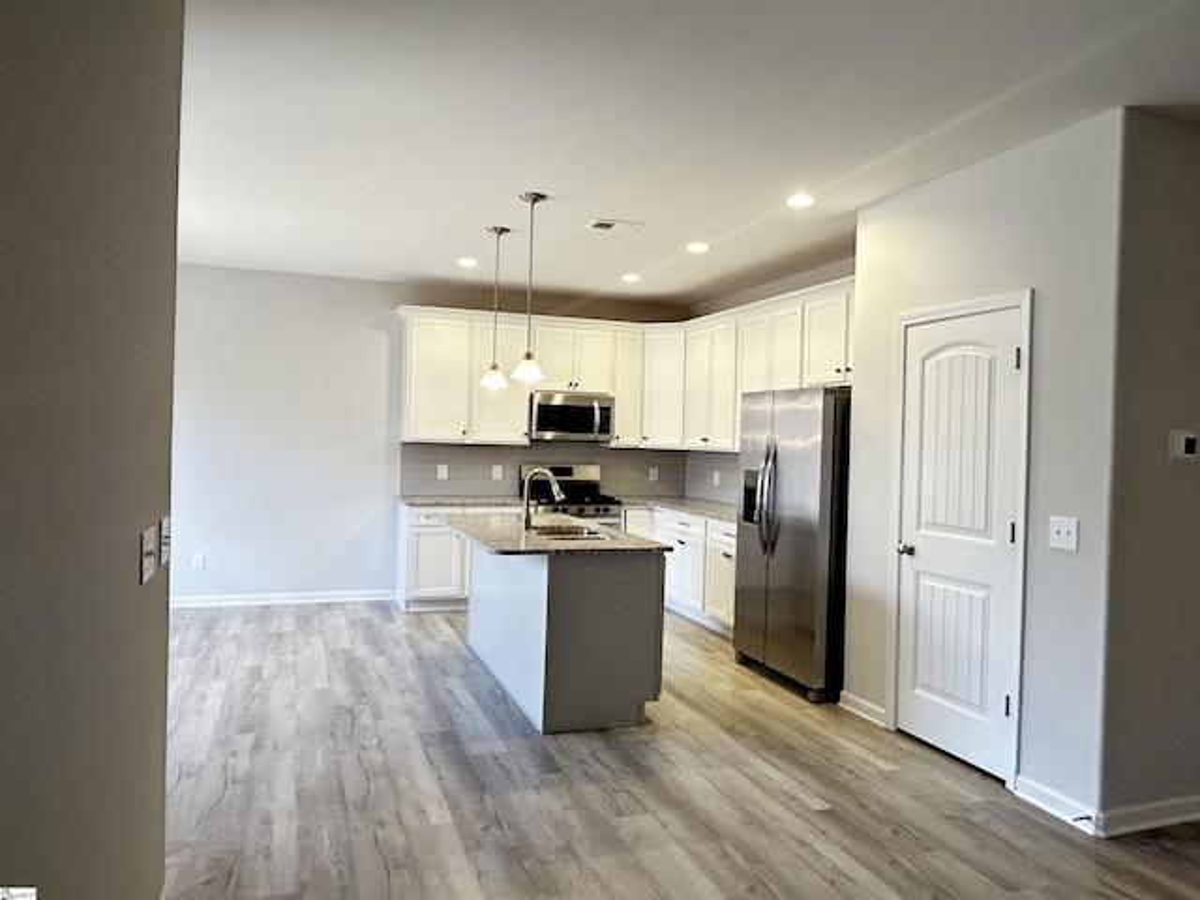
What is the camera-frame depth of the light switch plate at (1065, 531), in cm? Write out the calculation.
Opposite edges: (1063, 516), (1063, 551)
Real size across the line of sight ≈ 13.7 cm
Size in the image = 551 − 516 = 35 px
Focal length ≈ 820 px
Distance from the camera = focal length × real size / size in the image = 820 × 13.7 / 35 = 321.0 cm
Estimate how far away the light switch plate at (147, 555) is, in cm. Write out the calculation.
Opposite edges: (149, 527), (147, 582)
Real size across the line of sight ≈ 13.6 cm
Size in the image = √((149 − 147)² + (582 − 527)²) = 55 px
Distance from the camera = focal length × real size / size in the image = 820 × 13.6 / 55 = 202.8 cm
